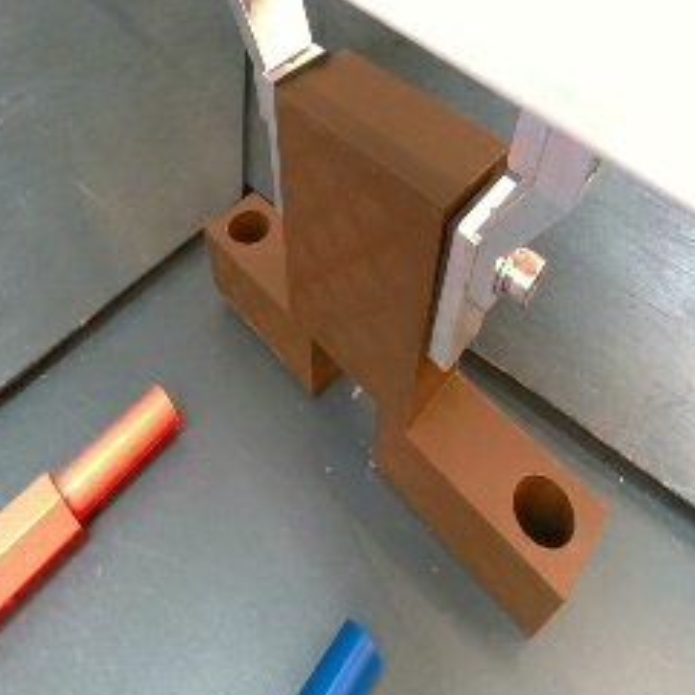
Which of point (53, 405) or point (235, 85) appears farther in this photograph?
point (235, 85)

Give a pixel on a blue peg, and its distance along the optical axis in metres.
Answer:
(333, 670), 0.131 metres

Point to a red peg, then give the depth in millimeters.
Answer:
(67, 497), 160 millimeters

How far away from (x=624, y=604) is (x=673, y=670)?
0.060 ft

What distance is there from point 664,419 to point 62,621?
227 mm

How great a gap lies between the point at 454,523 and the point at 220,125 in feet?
0.689

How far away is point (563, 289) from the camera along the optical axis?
19.2 cm

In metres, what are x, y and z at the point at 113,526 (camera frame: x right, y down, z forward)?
(-0.090, 0.052, 0.171)

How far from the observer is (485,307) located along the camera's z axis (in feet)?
0.389

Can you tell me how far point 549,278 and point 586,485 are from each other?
6.6cm

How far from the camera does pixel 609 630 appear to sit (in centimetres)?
15.5

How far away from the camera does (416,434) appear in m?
0.166

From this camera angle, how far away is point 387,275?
13.5cm

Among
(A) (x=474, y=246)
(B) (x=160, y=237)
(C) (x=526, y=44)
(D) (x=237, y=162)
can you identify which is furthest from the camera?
(D) (x=237, y=162)

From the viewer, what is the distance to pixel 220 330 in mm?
225

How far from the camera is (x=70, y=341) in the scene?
0.220 meters

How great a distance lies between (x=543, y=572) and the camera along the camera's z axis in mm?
142

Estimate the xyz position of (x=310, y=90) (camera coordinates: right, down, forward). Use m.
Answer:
(-0.011, -0.059, 0.137)

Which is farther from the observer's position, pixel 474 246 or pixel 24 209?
pixel 24 209
